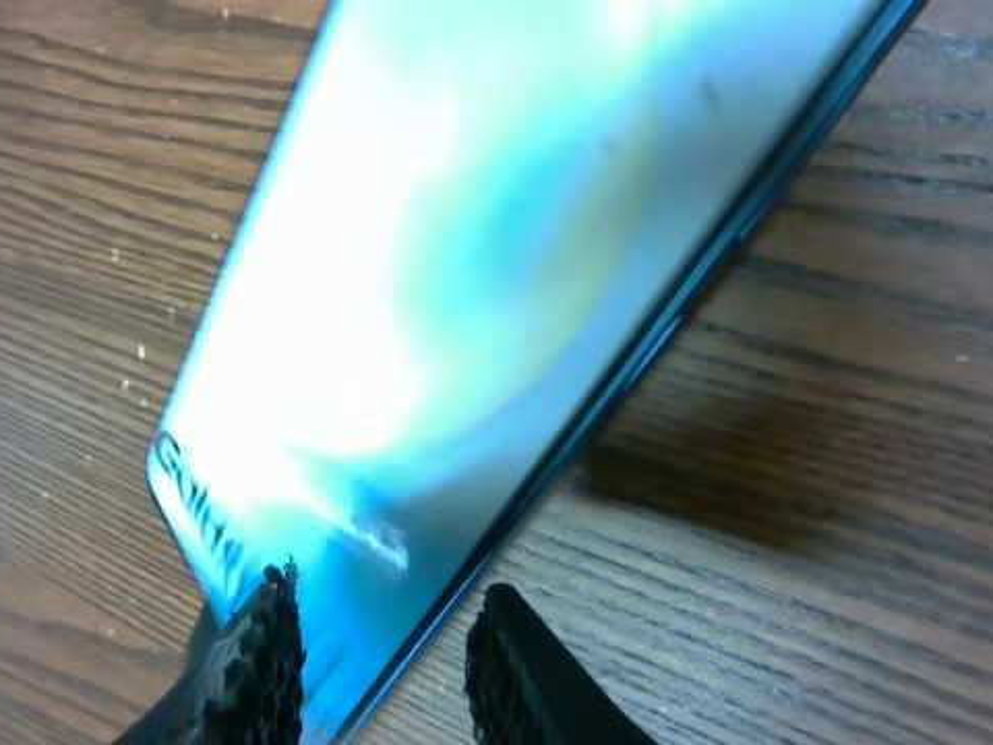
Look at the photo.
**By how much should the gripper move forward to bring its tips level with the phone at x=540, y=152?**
2.9cm.

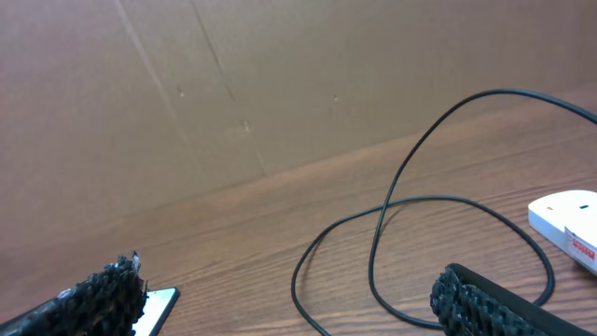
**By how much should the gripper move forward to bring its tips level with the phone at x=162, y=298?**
22.0cm.

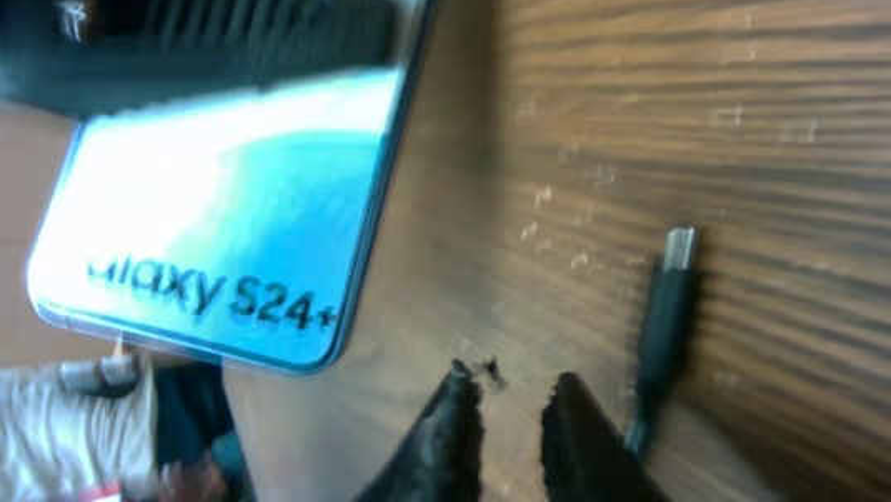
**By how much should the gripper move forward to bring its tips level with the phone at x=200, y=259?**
3.3cm.

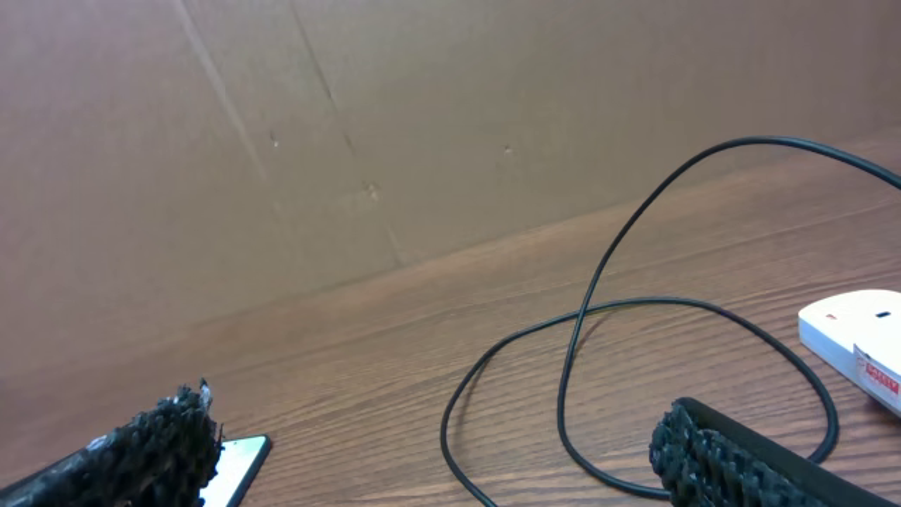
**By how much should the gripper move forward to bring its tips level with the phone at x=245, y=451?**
21.9cm.

